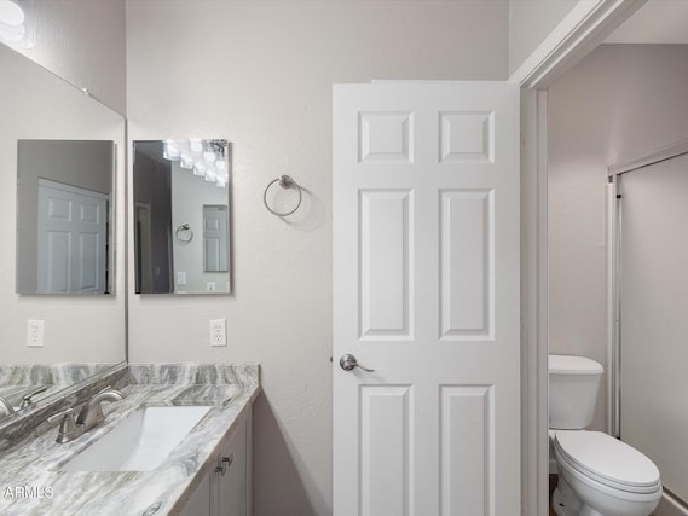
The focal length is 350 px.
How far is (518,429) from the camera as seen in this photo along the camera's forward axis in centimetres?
138

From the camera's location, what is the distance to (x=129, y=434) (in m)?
1.27

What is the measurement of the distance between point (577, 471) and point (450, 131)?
1700mm

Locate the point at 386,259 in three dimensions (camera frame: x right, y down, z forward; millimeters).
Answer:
(173, 4, 1403)

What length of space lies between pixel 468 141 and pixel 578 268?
1358 mm

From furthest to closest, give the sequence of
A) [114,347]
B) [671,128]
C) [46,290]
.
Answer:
[671,128]
[114,347]
[46,290]

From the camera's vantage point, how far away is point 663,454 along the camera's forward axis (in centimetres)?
202

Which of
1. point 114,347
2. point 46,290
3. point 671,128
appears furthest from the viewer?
point 671,128

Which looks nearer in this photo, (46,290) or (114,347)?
(46,290)

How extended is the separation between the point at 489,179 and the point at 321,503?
63.6 inches

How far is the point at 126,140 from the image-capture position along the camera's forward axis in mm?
1615

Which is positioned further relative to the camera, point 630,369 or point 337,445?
point 630,369

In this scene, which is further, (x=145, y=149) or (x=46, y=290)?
(x=145, y=149)

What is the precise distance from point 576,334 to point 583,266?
17.0 inches

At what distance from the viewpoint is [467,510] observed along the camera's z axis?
1378 millimetres

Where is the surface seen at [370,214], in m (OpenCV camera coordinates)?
(0.11, -0.18, 1.41)

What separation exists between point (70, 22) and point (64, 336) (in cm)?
119

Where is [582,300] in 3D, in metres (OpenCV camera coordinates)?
(1.52, 0.27, 2.16)

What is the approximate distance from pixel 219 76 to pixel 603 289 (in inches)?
98.9

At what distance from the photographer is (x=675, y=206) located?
1960 millimetres

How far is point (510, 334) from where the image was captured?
1.38 metres

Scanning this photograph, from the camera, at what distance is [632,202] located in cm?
212

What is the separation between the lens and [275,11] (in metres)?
1.59
